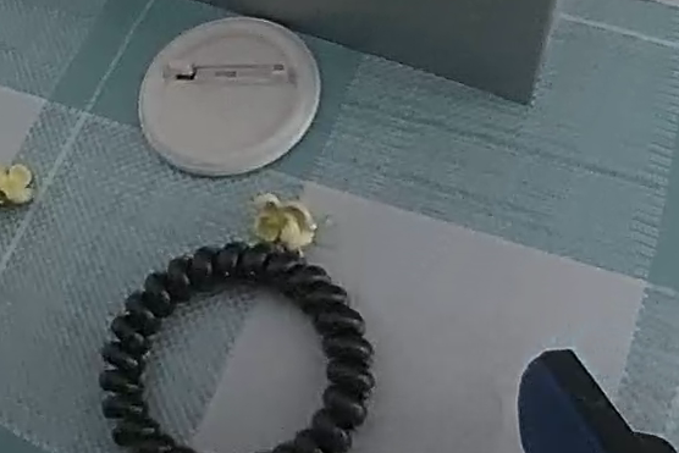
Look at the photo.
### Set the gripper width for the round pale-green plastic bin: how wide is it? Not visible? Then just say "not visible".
not visible

